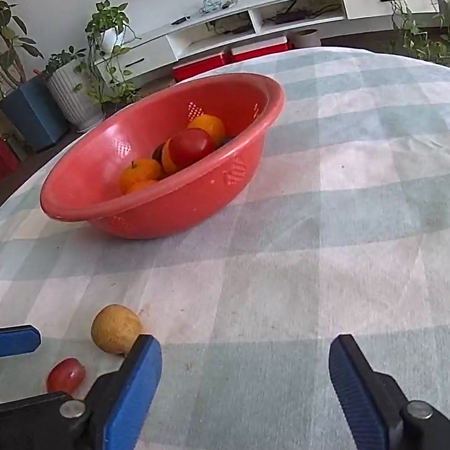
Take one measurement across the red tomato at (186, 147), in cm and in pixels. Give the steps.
Real size ≈ 2.9 cm
Edges: (170, 157), (208, 135)
Size in the image = √((208 − 170)² + (157 − 135)²) = 44 px
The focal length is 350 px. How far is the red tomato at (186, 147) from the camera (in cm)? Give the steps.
Distance from the camera = focal length × real size / size in the image = 350 × 2.9 / 44 = 23.1 cm
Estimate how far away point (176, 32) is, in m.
1.644
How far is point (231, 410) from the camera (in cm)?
13.8
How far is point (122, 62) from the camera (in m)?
1.769
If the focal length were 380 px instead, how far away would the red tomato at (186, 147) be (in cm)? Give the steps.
Distance from the camera = focal length × real size / size in the image = 380 × 2.9 / 44 = 25.0 cm
